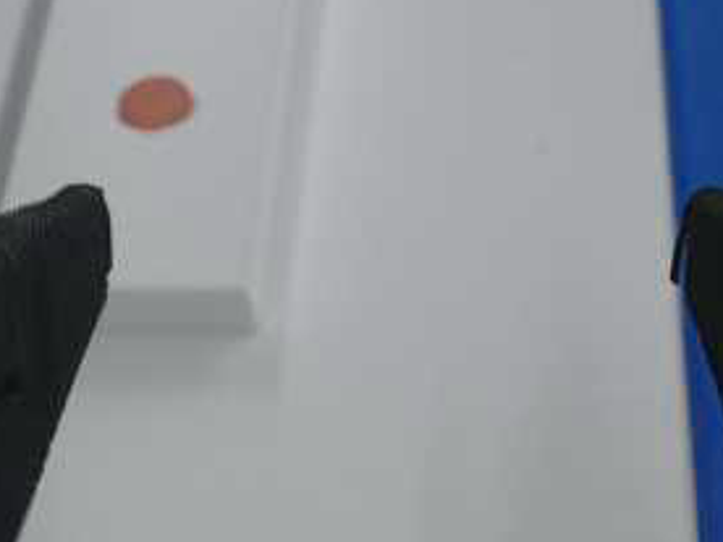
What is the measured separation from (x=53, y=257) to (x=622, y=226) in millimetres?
221

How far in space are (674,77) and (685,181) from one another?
0.098 feet

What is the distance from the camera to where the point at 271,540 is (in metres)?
0.320

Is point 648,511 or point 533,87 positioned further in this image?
point 533,87

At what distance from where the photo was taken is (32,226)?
14.6cm

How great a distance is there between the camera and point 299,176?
1.206 ft

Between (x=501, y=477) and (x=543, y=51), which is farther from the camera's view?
(x=543, y=51)

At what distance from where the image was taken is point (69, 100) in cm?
36.5

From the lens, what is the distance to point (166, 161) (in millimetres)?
353

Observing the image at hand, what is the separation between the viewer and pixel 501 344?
34.0 cm

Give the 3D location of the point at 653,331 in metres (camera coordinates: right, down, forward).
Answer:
(0.059, 0.012, 0.338)

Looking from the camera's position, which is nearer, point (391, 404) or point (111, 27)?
point (391, 404)

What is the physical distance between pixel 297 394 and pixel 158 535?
0.039 metres

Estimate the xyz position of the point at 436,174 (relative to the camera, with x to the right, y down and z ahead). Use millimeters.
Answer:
(16, -21, 366)

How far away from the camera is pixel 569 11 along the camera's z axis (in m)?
0.390

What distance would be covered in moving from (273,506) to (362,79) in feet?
0.357

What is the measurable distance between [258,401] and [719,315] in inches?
7.61

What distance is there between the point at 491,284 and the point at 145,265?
0.234ft

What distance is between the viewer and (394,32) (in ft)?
1.282

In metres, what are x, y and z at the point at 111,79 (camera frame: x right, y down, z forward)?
(-0.055, -0.042, 0.367)

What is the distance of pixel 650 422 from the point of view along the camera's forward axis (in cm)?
32.7
